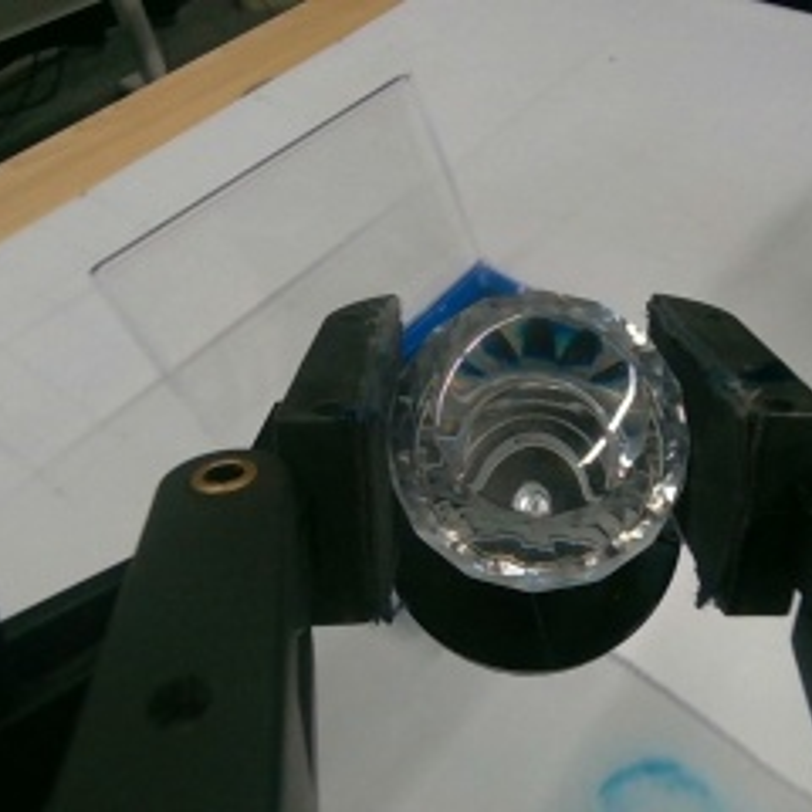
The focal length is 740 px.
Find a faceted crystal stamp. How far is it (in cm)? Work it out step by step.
Pixel: (539, 438)
Endpoints: (537, 292), (537, 590)
Size in the image = 590 - 292 = 298 px
Real size ~ 3.9 cm
Distance from the camera = focal length * real size / size in the image = 740 * 3.9 / 298 = 9.7 cm
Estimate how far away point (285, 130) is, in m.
0.417
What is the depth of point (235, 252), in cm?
24.7
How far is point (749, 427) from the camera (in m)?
0.081
